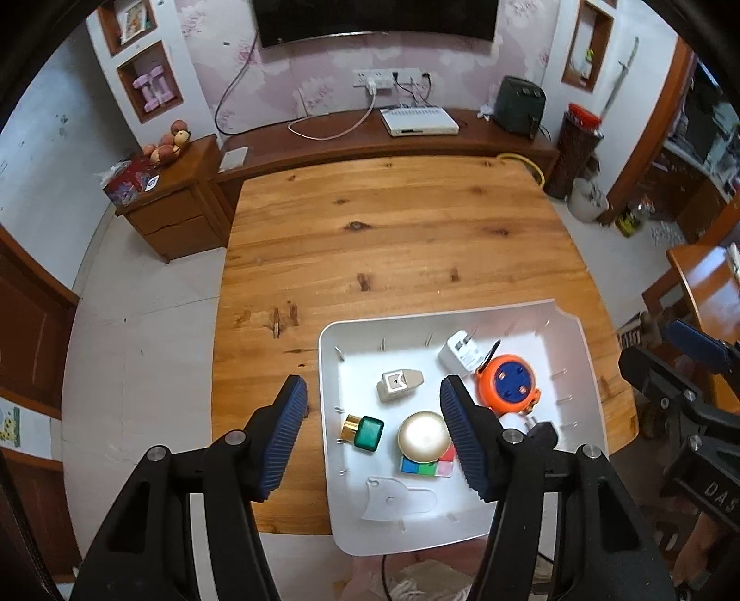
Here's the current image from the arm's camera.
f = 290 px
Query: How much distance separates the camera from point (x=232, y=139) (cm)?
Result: Around 118.1 centimeters.
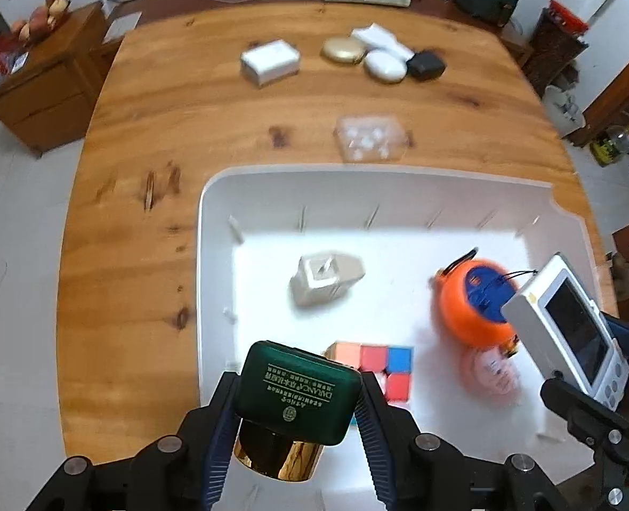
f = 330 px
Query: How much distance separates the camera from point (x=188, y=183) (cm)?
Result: Around 29.3 centimeters.
